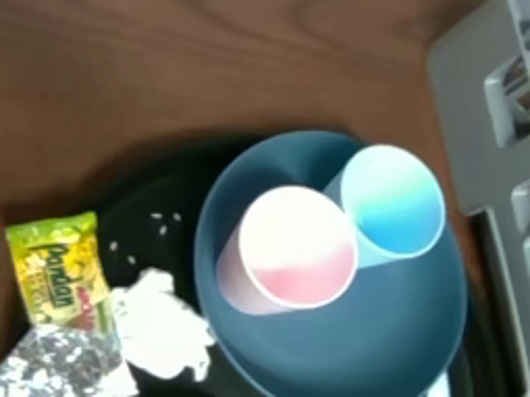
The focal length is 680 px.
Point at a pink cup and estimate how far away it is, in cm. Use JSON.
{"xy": [289, 252], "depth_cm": 42.9}
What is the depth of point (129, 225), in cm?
47.4
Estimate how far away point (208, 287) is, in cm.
44.9
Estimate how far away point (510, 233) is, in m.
0.505
